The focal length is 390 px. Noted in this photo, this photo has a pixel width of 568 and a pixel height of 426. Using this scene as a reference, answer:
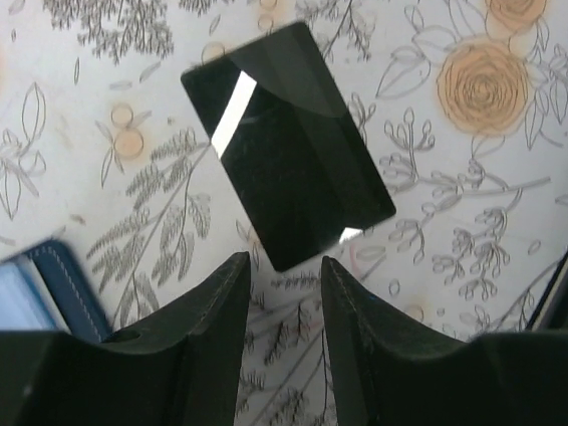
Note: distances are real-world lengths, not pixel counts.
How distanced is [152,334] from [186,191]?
0.273ft

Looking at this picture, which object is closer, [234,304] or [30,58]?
[234,304]

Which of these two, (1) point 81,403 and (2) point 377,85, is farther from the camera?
(2) point 377,85

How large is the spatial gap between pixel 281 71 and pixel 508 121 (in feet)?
0.311

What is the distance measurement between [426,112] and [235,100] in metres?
0.076

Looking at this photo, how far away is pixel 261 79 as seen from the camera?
0.500 feet

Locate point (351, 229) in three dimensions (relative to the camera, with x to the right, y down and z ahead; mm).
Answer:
(27, 7, 155)

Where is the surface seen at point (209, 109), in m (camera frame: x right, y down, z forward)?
(-0.028, -0.040, 0.151)

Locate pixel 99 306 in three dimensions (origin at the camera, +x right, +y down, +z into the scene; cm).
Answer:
(-6.9, 3.5, 14.8)

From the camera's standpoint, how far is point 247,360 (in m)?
0.152

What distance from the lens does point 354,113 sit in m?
0.155

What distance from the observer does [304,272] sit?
154mm

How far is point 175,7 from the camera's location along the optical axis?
0.150 m

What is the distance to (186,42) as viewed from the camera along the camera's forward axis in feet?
0.493

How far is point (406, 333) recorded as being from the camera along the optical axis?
7.6 cm

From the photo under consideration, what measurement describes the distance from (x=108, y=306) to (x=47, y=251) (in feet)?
0.097

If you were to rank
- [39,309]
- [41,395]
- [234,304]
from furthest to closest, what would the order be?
1. [39,309]
2. [234,304]
3. [41,395]

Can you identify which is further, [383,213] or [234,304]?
[383,213]

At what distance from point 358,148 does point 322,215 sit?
3.0 cm

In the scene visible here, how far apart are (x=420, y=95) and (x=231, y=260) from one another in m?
0.099

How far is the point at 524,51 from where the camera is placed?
0.159 metres

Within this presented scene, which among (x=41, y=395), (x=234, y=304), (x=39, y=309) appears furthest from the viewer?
(x=39, y=309)

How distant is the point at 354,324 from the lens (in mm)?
83
